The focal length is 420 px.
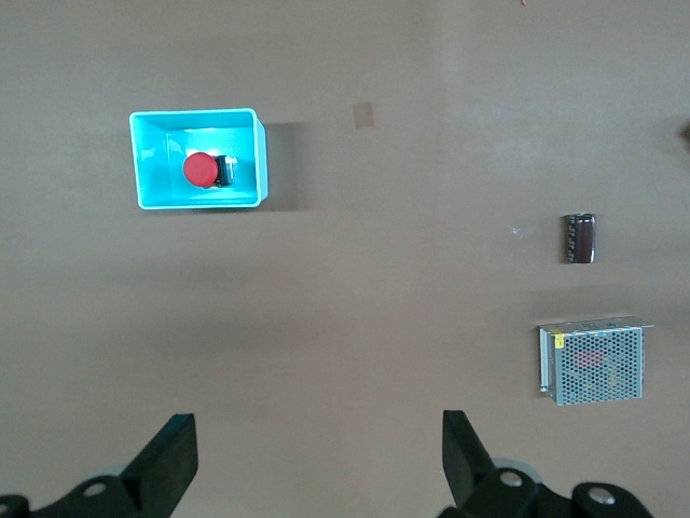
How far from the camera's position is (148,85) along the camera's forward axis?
529mm

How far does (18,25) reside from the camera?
20.52 inches

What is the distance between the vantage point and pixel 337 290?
1.863 feet

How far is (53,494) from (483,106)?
0.842 meters

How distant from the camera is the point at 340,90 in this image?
0.522m

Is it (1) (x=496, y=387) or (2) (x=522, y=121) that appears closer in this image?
(2) (x=522, y=121)

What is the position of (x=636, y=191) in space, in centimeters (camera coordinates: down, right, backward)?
(-9.3, 37.0, -53.1)

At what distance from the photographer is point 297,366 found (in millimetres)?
589

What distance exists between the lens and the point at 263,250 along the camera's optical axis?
0.562m

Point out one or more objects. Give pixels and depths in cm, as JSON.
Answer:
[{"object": "red button", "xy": [199, 171], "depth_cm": 46.8}, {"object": "cyan tray", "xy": [142, 163], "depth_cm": 48.5}]

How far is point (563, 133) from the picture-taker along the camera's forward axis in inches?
20.54

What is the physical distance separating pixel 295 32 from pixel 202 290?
355 millimetres

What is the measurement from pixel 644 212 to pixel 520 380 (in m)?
0.274

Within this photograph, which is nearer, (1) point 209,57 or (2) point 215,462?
(1) point 209,57

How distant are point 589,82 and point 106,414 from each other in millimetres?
800

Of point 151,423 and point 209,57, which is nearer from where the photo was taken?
point 209,57

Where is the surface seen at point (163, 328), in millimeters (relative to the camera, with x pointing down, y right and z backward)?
(91, -260, -586)

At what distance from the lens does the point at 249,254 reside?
56.3cm
